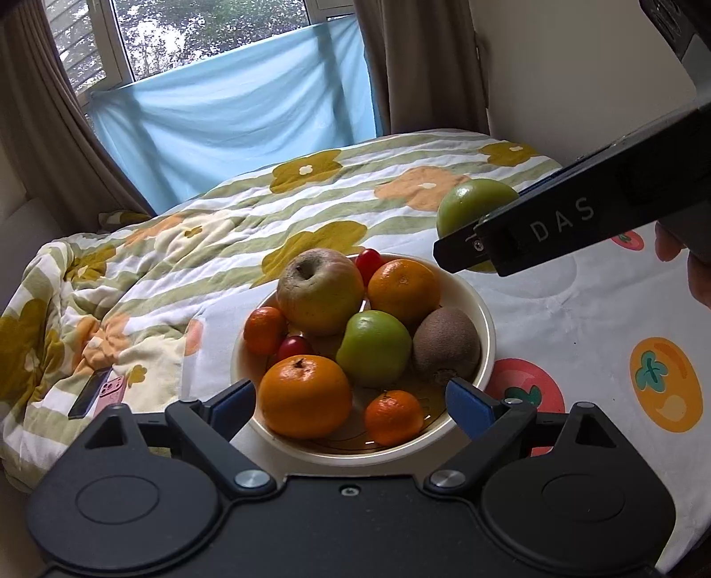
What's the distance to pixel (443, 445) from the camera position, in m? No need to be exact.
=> 0.20 m
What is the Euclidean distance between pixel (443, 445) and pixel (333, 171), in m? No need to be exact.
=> 1.01 m
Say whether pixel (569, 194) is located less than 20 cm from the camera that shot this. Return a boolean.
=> True
